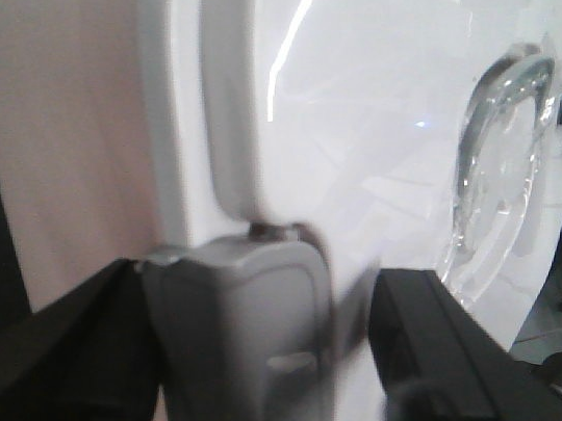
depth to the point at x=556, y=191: 12.8 inches
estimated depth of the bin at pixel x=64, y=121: 4.0 inches
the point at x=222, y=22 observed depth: 3.0 inches
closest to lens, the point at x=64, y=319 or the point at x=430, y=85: The point at x=64, y=319
